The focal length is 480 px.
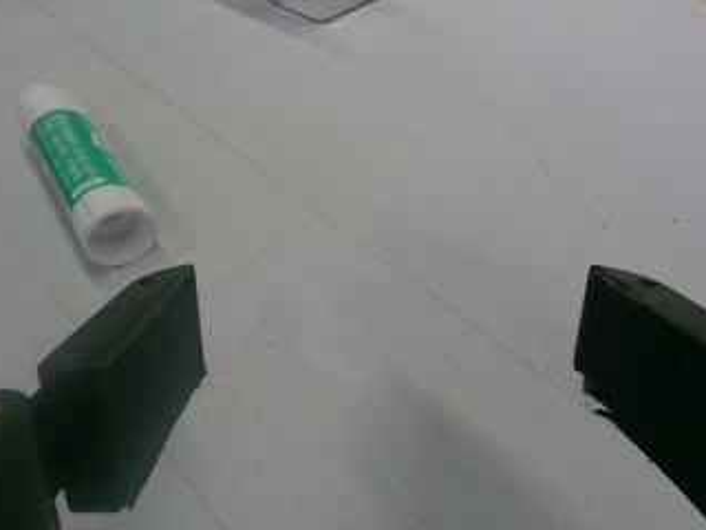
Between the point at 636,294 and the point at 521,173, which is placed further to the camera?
the point at 521,173

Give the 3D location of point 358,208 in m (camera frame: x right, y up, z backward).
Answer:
(0.002, 0.022, -0.192)

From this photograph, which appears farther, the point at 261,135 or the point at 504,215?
the point at 261,135

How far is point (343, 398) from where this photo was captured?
0.467ft

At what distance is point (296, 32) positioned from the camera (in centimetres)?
28.3

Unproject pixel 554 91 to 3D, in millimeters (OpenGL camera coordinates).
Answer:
(102, 87, -243)

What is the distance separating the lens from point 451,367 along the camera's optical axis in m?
0.149

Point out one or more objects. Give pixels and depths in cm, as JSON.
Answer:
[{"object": "glue stick", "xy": [87, 175], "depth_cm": 16.6}]

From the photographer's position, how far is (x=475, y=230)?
184mm

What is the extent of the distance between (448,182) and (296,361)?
10.0cm

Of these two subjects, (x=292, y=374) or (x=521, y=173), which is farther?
(x=521, y=173)

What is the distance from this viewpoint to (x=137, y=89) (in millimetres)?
247

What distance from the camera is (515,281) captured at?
16.9 centimetres

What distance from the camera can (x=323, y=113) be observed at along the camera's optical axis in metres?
0.231

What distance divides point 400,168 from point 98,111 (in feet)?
0.504

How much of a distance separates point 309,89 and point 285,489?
191 mm

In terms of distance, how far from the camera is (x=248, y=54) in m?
0.268

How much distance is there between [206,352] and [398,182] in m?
0.103
